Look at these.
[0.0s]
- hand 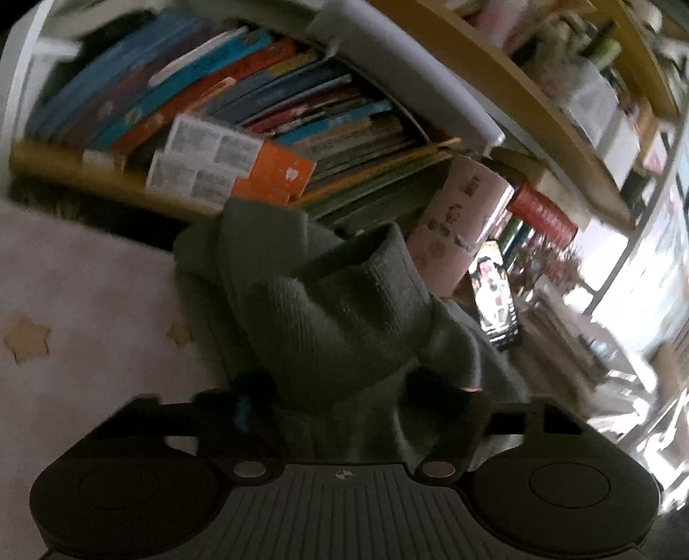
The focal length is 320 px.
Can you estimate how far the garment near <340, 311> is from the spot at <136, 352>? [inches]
5.3

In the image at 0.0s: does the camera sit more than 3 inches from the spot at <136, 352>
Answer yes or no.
Yes.

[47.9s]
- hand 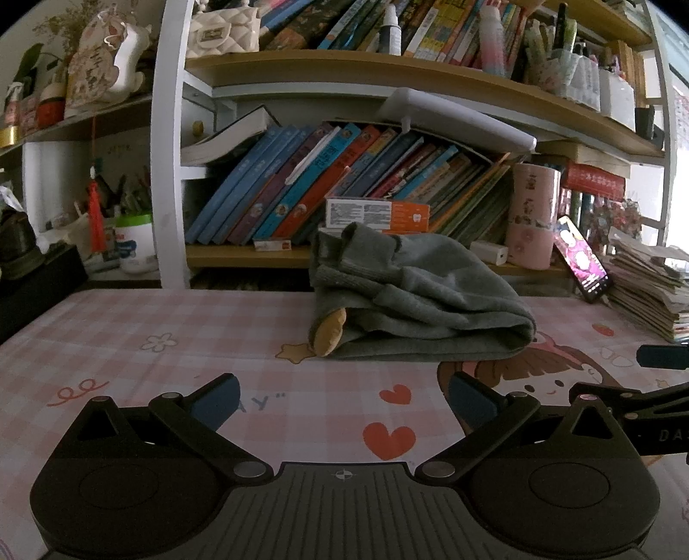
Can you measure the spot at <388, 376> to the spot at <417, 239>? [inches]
6.3

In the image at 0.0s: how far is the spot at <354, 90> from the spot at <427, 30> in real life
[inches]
4.4

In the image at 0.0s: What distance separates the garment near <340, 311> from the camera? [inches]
4.9

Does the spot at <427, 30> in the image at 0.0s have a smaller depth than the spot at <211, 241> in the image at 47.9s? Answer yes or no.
Yes.

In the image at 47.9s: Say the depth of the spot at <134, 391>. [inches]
8.1

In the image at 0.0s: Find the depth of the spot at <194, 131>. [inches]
9.3

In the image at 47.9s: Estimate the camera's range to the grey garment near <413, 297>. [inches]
10.0

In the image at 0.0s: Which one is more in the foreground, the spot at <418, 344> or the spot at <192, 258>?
spot at <418, 344>

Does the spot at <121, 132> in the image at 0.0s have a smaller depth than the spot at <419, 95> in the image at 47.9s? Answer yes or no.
Yes.

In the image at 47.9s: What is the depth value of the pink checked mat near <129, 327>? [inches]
11.7

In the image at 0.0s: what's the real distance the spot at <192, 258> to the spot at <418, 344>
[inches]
6.2

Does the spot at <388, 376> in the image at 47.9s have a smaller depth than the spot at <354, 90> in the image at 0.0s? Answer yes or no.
Yes.

